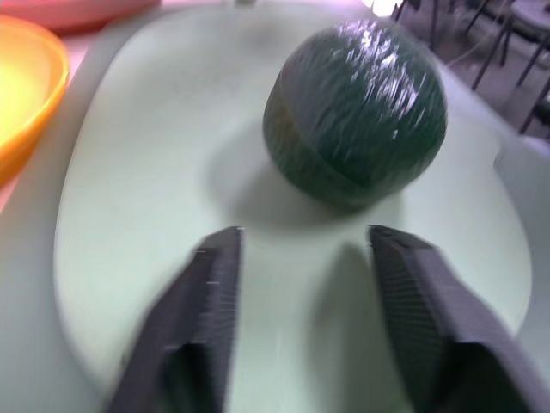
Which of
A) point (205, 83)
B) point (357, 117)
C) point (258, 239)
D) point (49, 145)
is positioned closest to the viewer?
point (357, 117)

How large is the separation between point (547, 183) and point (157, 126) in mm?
171

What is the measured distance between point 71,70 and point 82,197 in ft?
0.42

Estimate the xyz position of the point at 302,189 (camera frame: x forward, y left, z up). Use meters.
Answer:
(0.107, -0.008, 0.006)

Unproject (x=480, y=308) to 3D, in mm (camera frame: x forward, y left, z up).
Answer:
(67, -41, -20)

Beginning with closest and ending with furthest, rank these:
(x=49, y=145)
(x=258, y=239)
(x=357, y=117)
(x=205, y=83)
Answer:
(x=357, y=117)
(x=258, y=239)
(x=49, y=145)
(x=205, y=83)

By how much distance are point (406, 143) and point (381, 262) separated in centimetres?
3.6

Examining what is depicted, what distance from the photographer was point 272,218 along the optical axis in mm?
119

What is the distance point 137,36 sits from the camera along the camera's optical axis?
0.785ft

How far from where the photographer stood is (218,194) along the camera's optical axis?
5.03 inches

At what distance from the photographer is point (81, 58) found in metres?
0.22

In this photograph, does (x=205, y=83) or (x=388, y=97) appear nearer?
(x=388, y=97)

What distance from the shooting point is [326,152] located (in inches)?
3.61

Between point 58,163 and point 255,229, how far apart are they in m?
0.09

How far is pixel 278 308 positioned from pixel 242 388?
23 mm

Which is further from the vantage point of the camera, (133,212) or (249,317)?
(133,212)

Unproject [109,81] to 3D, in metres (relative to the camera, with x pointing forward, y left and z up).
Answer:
(0.190, 0.095, 0.074)

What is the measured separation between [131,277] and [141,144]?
71mm

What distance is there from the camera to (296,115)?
0.10m

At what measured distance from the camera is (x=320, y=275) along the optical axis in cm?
10.4

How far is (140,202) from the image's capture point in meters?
0.12

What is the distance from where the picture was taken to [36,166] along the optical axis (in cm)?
14.0

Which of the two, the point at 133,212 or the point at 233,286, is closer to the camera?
the point at 233,286
